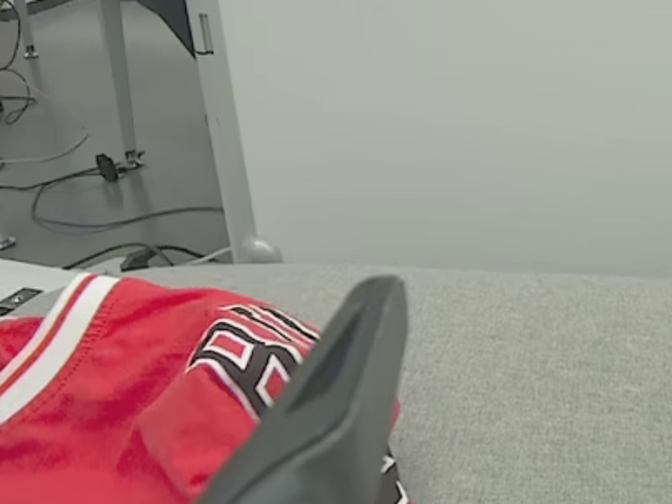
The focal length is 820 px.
[INFO] garment (x, y): (82, 476)
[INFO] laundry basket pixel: no laundry basket in view
